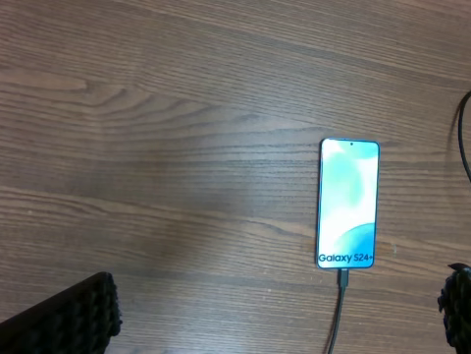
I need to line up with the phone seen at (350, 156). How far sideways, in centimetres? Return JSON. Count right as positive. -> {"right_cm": 9.6}
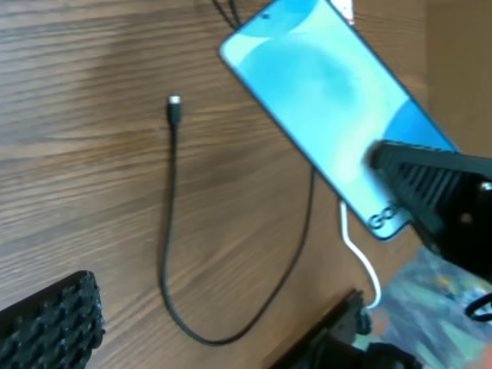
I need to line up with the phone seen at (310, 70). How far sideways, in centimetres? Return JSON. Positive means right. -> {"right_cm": 1.4}
